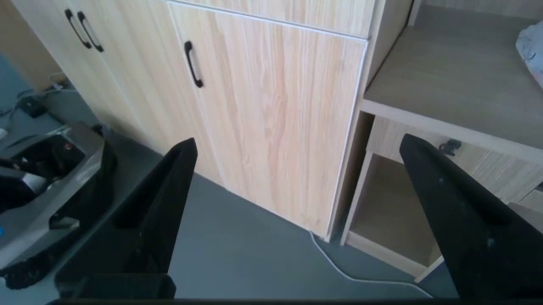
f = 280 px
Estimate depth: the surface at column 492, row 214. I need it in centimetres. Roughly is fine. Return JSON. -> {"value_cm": 9}
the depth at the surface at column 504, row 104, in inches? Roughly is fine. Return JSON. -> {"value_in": 19}
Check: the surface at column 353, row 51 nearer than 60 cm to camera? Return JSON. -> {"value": true}
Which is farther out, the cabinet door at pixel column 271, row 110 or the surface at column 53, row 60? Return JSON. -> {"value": "surface at column 53, row 60"}
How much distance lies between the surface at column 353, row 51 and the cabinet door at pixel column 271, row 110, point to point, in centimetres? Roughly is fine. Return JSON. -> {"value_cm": 24}
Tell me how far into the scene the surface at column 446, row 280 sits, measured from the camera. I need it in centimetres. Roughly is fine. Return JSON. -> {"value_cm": 91}
